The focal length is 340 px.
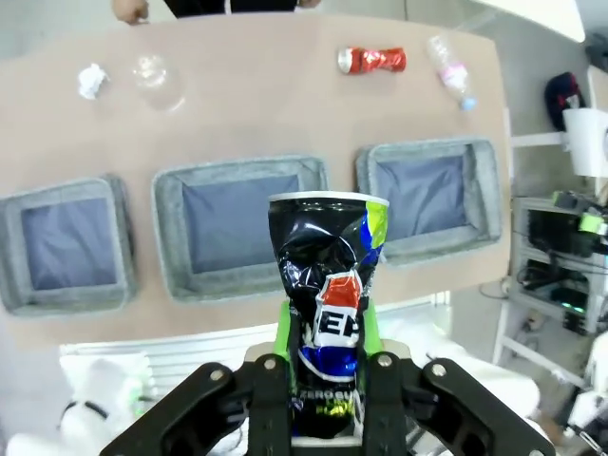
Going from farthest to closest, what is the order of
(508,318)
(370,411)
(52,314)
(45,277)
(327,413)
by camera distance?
(508,318), (45,277), (52,314), (327,413), (370,411)

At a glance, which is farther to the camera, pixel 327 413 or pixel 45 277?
pixel 45 277

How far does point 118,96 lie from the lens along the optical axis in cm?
52.5

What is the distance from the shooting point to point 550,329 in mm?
2025

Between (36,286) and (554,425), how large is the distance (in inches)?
121.09

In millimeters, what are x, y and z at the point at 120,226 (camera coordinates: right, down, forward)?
(-300, -10, 499)

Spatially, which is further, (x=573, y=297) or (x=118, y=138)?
(x=573, y=297)

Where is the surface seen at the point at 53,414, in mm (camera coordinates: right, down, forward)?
(-1393, 1000, 1332)

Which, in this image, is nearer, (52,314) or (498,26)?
(52,314)

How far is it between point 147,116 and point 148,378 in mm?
609

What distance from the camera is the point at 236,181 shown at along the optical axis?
0.592 m

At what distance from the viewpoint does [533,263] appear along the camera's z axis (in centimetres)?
163.2

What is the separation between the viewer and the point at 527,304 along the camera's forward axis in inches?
63.77

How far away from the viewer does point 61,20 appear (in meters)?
1.124

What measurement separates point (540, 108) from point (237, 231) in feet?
6.838

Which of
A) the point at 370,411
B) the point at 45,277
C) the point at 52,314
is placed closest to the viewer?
the point at 370,411

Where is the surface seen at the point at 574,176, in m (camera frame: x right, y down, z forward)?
(1.843, -0.392, 1.845)

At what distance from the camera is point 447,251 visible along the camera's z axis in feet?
2.130

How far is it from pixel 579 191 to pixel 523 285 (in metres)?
0.917

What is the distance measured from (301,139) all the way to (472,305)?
1650 millimetres

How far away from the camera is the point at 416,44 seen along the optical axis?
63.2 cm

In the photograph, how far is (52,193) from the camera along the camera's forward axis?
20.03 inches

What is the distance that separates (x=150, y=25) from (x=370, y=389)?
679 millimetres
